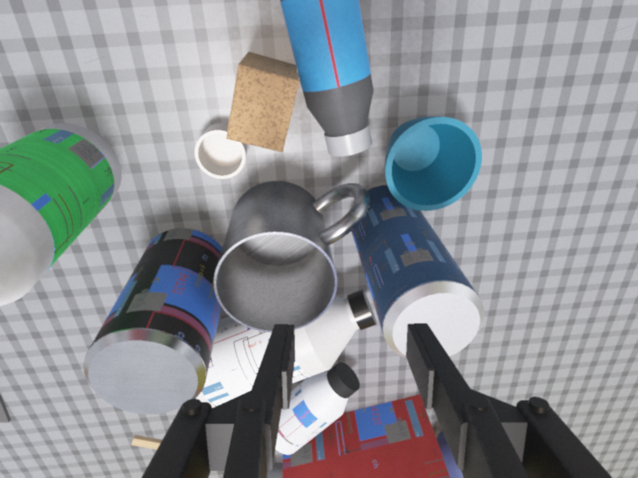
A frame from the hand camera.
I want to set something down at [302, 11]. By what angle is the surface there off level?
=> 32 degrees
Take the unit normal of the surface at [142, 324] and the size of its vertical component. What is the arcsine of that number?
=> 1 degree
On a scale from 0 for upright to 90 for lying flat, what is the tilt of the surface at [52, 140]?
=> 0 degrees
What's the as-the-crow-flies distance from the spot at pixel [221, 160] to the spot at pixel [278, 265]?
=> 0.09 meters
